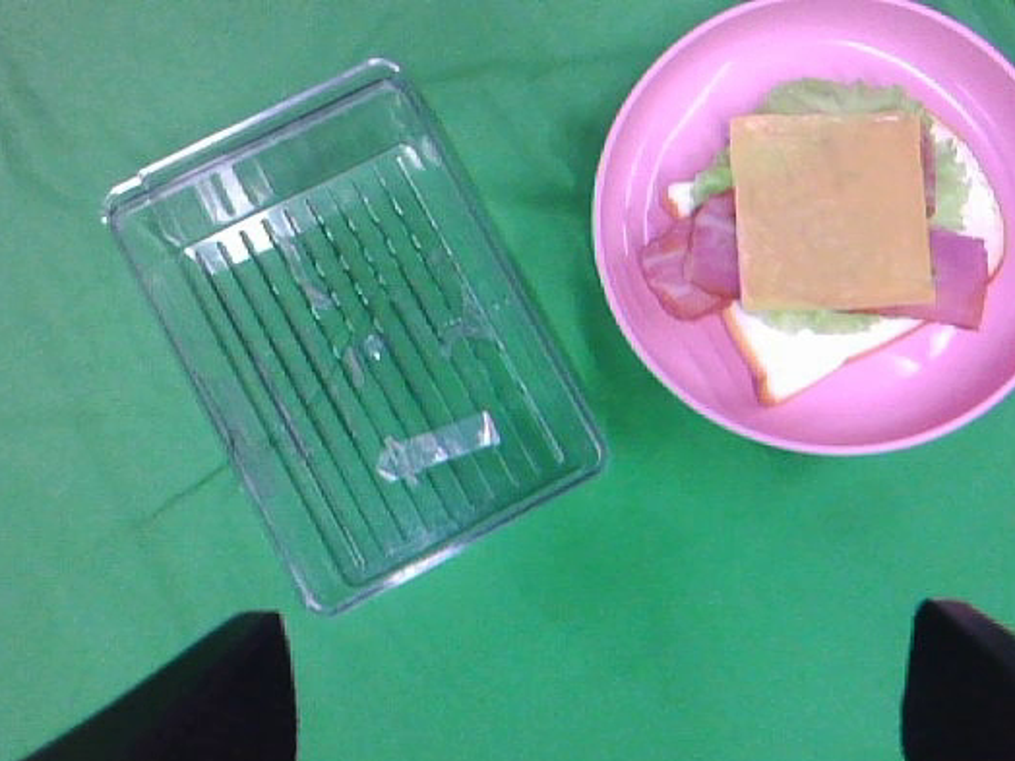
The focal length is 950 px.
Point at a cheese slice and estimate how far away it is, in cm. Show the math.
Location: (830, 202)
Opposite edges: (823, 115), (838, 306)
Size in the image = √((838 − 823)² + (306 − 115)²) = 192 px
Actual size ≈ 8.6 cm
Distance from the camera = focal length × actual size / size in the image = 950 × 8.6 / 192 = 42.6 cm
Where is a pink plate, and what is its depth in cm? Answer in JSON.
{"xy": [924, 386], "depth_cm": 42.8}
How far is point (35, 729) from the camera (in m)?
0.408
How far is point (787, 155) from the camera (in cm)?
41.6
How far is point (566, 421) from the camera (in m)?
0.429
